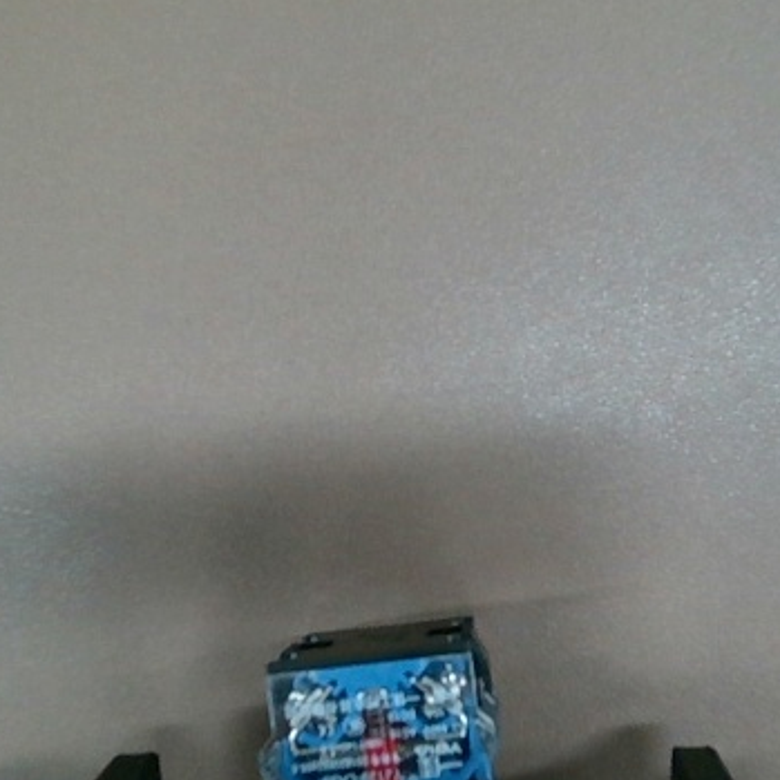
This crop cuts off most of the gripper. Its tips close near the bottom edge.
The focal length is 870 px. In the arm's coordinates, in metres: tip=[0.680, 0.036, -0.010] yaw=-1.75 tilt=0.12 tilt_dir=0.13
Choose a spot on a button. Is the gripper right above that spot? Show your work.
Button: pixel (383, 769)
Where the gripper would land: (417, 765)
Error right in the picture ≈ -0.003 m
Error up in the picture ≈ 0.010 m
Picture right, in the arm's axes = (cos(yaw), sin(yaw)) = (cos(-1.75), sin(-1.75)) = (-0.178, -0.984)
Picture up, in the arm's axes = (-sin(yaw), cos(yaw)) = (0.984, -0.178)
Move = error right · picture right + error up · picture up = -0.003 · (-0.178, -0.984) + 0.010 · (0.984, -0.178) = (0.010, 0.001) m
New position = tip + move = (0.680, 0.036) + (0.010, 0.001) = (0.690, 0.037) m
Distance to move = √(0.010² + 0.001²) = 0.010 m
Lined up (within 0.02 m)? 0.010 < 0.02, so yes
